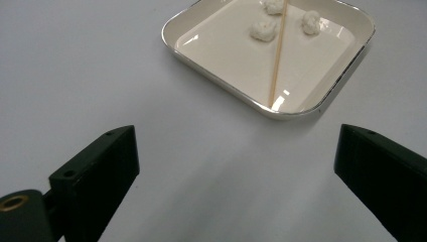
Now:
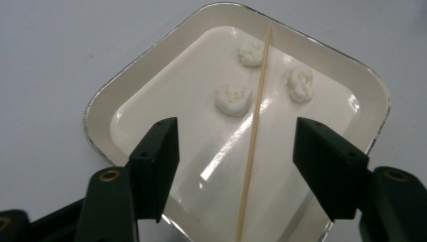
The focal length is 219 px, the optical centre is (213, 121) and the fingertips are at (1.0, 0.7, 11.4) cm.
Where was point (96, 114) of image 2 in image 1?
[168, 33]
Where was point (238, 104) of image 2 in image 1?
[267, 30]
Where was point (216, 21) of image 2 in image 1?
out of view
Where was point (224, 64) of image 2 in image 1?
[254, 13]
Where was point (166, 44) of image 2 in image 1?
[210, 1]
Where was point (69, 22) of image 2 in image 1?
out of view
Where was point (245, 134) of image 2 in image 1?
[273, 51]
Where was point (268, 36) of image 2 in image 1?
out of view
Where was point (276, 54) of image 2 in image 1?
[292, 8]
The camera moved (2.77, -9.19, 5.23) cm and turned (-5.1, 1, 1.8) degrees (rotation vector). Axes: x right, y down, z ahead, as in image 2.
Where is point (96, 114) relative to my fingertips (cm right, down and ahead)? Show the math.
Same point in image 1: (168, 33)
Lens distortion: small
Without the rotation = (168, 33) rotated by (5.1, -1, -1.8) degrees = (159, 11)
Shift in y = 11 − 114 = -103 px
Pixels from centre = 11 − 121 = -110 px
Depth = (focal length × move down − pixels from centre × move ahead) ÷ shift = (219 × (-9.19) − (-110) × 5.23) ÷ (-103) = (-2012.61 − (-575.3)) ÷ (-103) = -1437.31 ÷ (-103) = 14.0 cm
Right of the camera = (x − centre x) × depth ÷ focal length = (96 − 213) × 14.0 ÷ 219 = -7.5 cm
Down from the camera = (y − centre y) × depth ÷ focal length = (114 − 121) × 14.0 ÷ 219 = -0.4 cm
Offset = (right, down, depth) − fingertips = (-7.5, -0.4, 14.0) − (1.0, 0.7, 11.4) = (-8.5, -1.1, 2.6) cm
Is that point where the fingertips would close? no
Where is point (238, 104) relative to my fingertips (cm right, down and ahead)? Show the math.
Same point in image 1: (267, 30)
Lens distortion: small
Without the rotation = (267, 30) rotated by (5.1, -1, -1.8) degrees = (262, 5)
Shift in y = 5 − 104 = -99 px
Pixels from centre = 5 − 121 = -116 px
Depth = (focal length × move down − pixels from centre × move ahead) ÷ shift = (219 × (-9.19) − (-116) × 5.23) ÷ (-99) = (-2012.61 − (-606.68)) ÷ (-99) = -1405.93 ÷ (-99) = 14.2 cm
Right of the camera = (x − centre x) × depth ÷ focal length = (238 − 213) × 14.2 ÷ 219 = 1.6 cm
Down from the camera = (y − centre y) × depth ÷ focal length = (104 − 121) × 14.2 ÷ 219 = -1.1 cm
Offset = (right, down, depth) − fingertips = (1.6, -1.1, 14.2) − (1.0, 0.7, 11.4) = (0.6, -1.8, 2.8) cm
Is that point where the fingertips would close? no
